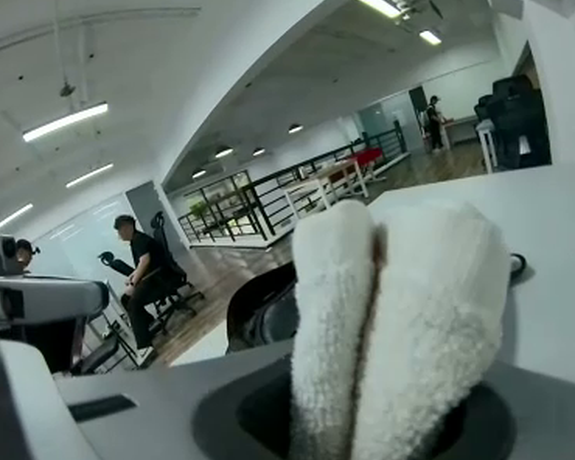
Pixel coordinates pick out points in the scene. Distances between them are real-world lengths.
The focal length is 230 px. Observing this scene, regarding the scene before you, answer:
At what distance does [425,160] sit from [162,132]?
6.028 meters

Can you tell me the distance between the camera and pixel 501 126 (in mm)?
1297

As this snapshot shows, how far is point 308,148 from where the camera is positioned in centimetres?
537.6

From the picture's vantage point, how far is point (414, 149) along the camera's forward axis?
4.892 metres

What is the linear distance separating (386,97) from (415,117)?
865 mm

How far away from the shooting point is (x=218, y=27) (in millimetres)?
2310

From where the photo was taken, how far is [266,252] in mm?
3695

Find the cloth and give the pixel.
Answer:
[397,320]

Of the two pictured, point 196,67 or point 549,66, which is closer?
point 549,66

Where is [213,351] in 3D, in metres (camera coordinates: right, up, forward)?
(-0.147, -0.225, 0.428)

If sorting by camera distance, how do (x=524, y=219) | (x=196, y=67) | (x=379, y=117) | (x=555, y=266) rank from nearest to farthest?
(x=555, y=266) → (x=524, y=219) → (x=196, y=67) → (x=379, y=117)

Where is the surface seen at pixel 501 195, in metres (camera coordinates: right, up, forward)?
(0.515, 0.086, 0.411)

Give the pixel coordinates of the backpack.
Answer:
[268, 305]

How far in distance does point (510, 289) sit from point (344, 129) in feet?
18.200

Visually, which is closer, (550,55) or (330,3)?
(550,55)

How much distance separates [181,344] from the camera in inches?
87.37

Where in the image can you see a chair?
(181, 289)

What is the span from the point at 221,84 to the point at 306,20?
149.0 centimetres

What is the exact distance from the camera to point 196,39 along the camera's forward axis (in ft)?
8.856

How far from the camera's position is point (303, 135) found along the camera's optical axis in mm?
5307
